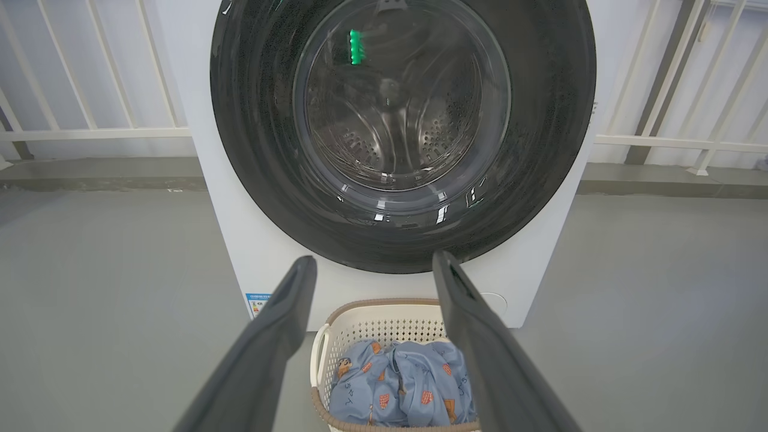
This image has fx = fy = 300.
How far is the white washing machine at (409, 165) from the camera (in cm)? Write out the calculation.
True size ≈ 56.8 cm
Opposite edges: (201, 165), (584, 165)
Apparent size = 584 - 201 = 383 px
Distance = focal length * true size / apparent size = 300 * 56.8 / 383 = 44.5 cm
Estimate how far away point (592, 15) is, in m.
0.345
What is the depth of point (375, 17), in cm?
36.1
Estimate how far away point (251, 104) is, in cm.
37.5
